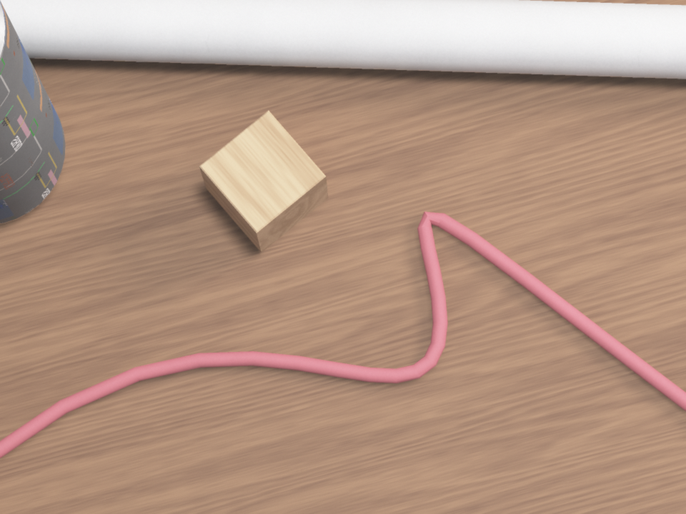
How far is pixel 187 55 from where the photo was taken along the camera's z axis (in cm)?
77.4

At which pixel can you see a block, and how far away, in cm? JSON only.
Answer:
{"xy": [264, 181], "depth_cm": 75.2}

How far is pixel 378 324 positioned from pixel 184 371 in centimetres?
6.7

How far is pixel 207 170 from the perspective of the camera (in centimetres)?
75.3

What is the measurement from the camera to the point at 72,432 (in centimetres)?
76.5

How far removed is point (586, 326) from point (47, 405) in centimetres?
18.1

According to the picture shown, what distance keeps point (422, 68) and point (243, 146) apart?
0.069 meters

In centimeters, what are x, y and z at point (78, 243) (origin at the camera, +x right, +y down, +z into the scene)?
(-8.9, -0.5, 77.9)

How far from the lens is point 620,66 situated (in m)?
0.769

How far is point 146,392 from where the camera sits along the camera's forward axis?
0.767 metres

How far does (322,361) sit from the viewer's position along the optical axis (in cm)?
76.4

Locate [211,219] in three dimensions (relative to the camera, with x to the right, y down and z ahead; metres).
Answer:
(-0.045, -0.013, 0.780)

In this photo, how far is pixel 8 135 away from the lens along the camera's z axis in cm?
70.2

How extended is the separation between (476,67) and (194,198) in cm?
10.5

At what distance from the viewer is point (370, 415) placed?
0.764 m
